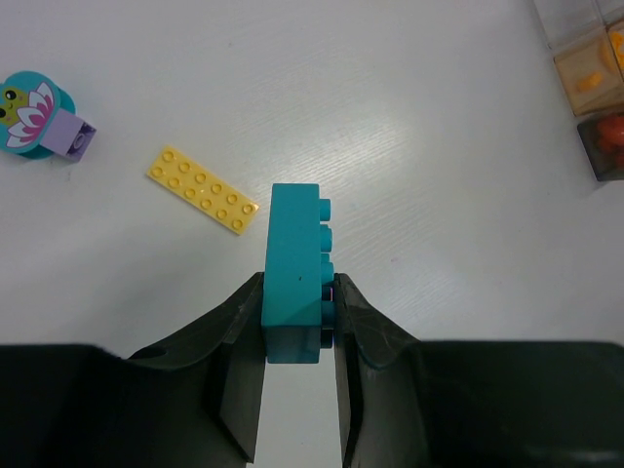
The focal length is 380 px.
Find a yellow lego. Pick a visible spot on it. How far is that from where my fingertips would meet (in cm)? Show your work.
Where the fingertips would meet: pixel (299, 281), depth ≈ 14.9 cm
Yellow lego: pixel (174, 171), depth ≈ 32.5 cm
Ahead = object depth - fingertip depth = 32.5 - 14.9 = 17.6 cm
Right of the fingertips ≈ -11.5 cm
Down from the fingertips ≈ -7.5 cm
Total distance = √(ahead² + right² + down²) = √(17.6² + (-11.5)² + (-7.5)²) = 22.3 cm
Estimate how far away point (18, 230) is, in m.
0.305
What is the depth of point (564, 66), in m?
0.419
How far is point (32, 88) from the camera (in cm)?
27.7
